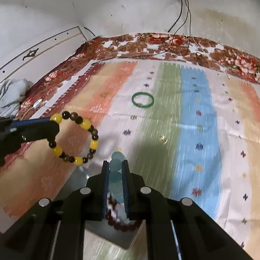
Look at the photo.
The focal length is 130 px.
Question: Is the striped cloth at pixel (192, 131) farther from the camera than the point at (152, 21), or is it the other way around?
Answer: point at (152, 21)

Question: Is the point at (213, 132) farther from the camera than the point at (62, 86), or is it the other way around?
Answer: point at (62, 86)

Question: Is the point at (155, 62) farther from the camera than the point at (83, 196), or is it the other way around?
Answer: point at (155, 62)

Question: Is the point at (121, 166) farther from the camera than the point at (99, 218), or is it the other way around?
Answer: point at (121, 166)

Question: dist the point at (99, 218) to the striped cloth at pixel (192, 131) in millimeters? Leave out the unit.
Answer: 324

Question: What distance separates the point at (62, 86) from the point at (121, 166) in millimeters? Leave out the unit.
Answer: 612

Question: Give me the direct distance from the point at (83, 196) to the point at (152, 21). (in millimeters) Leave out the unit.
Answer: 1146

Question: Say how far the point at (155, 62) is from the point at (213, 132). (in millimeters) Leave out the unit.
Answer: 466

